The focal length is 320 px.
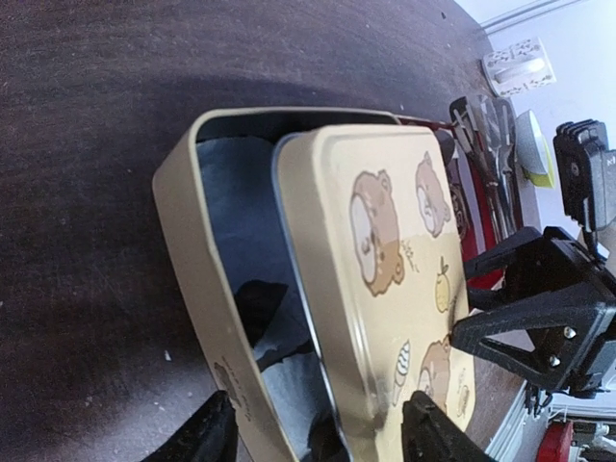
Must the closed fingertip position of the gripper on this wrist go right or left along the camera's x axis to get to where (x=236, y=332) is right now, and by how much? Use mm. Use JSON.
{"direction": "left", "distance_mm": 24}

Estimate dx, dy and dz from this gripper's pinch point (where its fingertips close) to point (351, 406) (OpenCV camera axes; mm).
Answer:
(10, 1, 3)

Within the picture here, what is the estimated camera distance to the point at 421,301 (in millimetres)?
126

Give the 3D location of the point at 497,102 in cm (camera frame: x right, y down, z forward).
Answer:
(19.1, -14.6, 28.5)

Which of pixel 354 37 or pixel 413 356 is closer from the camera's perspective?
pixel 413 356

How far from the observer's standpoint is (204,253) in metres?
0.091

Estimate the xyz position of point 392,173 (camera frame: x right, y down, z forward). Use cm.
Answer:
(2.7, -2.4, 11.4)

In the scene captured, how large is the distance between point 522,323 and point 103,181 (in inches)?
7.79

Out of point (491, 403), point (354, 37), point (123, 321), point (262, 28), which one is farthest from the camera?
point (491, 403)

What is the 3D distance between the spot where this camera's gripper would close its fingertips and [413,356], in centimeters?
4.5

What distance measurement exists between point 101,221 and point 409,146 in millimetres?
128

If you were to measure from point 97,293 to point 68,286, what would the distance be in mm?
12

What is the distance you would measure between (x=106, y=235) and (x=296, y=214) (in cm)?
7.9

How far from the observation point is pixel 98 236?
10.6 centimetres

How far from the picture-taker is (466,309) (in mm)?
168

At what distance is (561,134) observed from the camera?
131 millimetres

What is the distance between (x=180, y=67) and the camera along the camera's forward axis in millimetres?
134

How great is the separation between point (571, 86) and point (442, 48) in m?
0.452

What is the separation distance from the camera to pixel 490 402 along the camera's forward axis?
1.081ft

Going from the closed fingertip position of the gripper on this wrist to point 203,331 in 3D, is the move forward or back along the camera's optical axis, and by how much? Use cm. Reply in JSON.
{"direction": "forward", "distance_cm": 2.3}

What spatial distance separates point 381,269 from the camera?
10.3 cm

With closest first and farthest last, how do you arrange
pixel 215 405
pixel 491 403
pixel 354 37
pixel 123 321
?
pixel 215 405 → pixel 123 321 → pixel 354 37 → pixel 491 403

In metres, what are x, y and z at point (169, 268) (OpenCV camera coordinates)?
(-0.061, 0.011, 0.124)

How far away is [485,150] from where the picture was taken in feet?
0.864

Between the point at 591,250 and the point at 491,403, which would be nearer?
the point at 591,250

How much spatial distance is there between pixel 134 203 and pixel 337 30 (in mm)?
198

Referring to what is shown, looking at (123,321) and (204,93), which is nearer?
(123,321)
